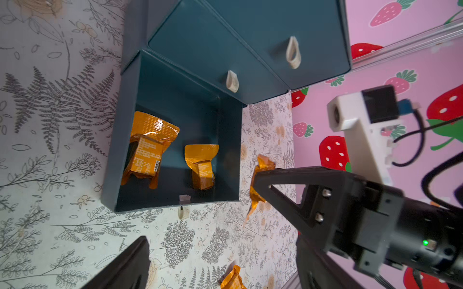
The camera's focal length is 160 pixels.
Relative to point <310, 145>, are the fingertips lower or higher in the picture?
In the picture, the fingertips appear lower than point <310, 145>.
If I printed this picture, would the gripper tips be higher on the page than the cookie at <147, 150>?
No.
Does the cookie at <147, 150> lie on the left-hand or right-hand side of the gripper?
To bring the tool in line with the cookie at <147, 150>, nudge it left.
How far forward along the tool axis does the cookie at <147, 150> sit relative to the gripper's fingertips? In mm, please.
The approach-axis offset between the TCP and the cookie at <147, 150> is 119 mm.
